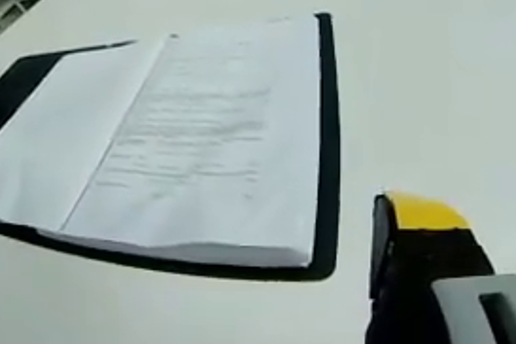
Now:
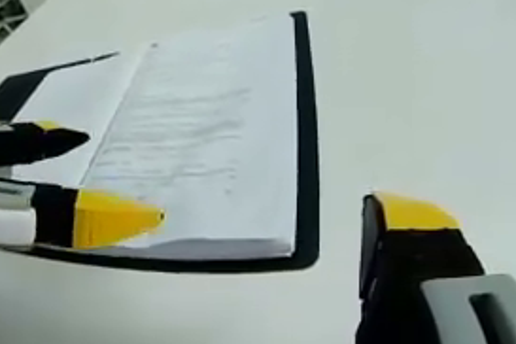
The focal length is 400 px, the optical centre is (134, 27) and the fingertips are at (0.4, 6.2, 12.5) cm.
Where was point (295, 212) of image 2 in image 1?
[314, 221]
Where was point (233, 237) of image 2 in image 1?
[250, 243]
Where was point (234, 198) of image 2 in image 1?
[253, 203]
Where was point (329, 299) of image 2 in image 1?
[343, 309]
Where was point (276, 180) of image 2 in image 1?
[297, 186]
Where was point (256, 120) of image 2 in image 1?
[277, 122]
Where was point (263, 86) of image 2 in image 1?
[286, 87]
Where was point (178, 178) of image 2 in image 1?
[195, 177]
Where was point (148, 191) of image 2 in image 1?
[163, 188]
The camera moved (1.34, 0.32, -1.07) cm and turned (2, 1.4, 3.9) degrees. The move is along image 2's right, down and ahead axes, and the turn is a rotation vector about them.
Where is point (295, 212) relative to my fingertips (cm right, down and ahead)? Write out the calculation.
Same point in image 1: (314, 221)
Lens distortion: too large to triangulate
Estimated depth ≈ 22.1 cm
Right of the camera ≈ 10.3 cm
Down from the camera ≈ 11.9 cm
Offset = (right, down, depth) − fingertips = (10.3, 11.9, 22.1) − (0.4, 6.2, 12.5) = (9.9, 5.7, 9.6) cm
Between the fingers? no
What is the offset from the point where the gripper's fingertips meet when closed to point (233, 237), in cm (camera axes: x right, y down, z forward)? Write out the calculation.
Same point in image 1: (250, 243)
Lens distortion: too large to triangulate
Estimated depth ≈ 22.1 cm
Right of the camera ≈ 6.2 cm
Down from the camera ≈ 13.2 cm
Offset = (right, down, depth) − fingertips = (6.2, 13.2, 22.1) − (0.4, 6.2, 12.5) = (5.8, 7.0, 9.6) cm
Between the fingers? no
